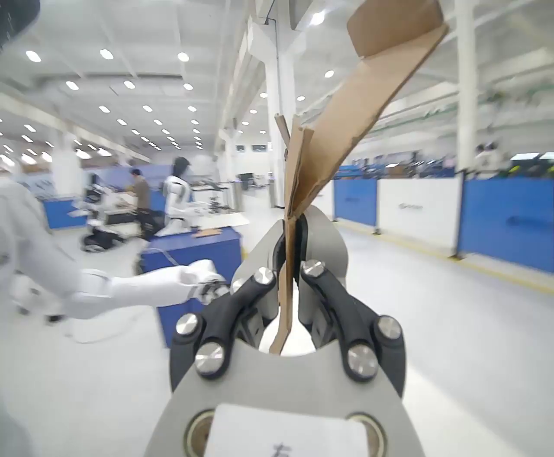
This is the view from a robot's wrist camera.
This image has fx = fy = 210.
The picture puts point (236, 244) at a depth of 5 feet.
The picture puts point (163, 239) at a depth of 6 feet.
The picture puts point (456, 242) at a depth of 9 feet.
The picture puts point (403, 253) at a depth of 10 feet.
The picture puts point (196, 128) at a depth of 24 feet.
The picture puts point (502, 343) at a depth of 5 feet.
